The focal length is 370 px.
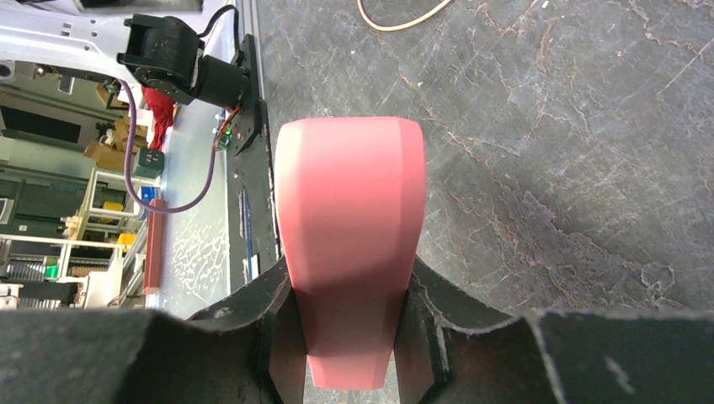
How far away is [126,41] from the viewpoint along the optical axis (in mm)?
427

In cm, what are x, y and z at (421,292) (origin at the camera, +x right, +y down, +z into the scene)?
(1.6, 2.2, 8.9)

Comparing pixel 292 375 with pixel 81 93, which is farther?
pixel 81 93

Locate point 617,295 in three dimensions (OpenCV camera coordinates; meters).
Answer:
(0.109, 0.038, 0.150)

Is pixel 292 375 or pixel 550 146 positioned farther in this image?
pixel 550 146

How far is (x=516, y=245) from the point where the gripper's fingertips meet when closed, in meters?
0.093

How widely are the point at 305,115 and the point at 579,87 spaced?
269 millimetres

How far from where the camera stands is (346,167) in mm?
70

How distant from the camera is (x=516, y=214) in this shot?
19.0 cm

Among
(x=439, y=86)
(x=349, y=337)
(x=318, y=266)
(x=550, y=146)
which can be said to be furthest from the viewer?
(x=439, y=86)

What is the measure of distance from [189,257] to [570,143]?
22.96 inches

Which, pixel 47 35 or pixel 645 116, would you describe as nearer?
pixel 645 116

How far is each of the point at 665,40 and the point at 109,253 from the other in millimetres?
4778

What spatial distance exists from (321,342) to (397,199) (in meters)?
0.058

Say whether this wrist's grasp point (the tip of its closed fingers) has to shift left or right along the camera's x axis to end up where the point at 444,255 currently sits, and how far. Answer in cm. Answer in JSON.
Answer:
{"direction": "right", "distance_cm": 5.6}

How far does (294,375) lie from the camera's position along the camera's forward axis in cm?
9.6

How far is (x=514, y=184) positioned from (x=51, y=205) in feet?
17.827

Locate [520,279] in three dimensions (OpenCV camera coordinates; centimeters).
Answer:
(8.3, 3.9, 18.2)

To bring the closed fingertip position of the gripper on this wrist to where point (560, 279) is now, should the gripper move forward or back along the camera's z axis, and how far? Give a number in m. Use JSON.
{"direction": "forward", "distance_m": 0.019}

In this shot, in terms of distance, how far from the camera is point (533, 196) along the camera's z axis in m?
0.185

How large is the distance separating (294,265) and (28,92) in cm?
551.5

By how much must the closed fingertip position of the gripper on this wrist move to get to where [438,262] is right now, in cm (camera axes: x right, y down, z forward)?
(5.2, 1.9, 7.3)

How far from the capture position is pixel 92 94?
4.317 m

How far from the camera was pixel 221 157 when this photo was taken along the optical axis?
573mm

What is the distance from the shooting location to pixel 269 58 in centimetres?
49.9

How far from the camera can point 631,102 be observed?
0.159 meters

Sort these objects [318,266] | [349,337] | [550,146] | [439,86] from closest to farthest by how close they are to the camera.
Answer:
[318,266]
[349,337]
[550,146]
[439,86]
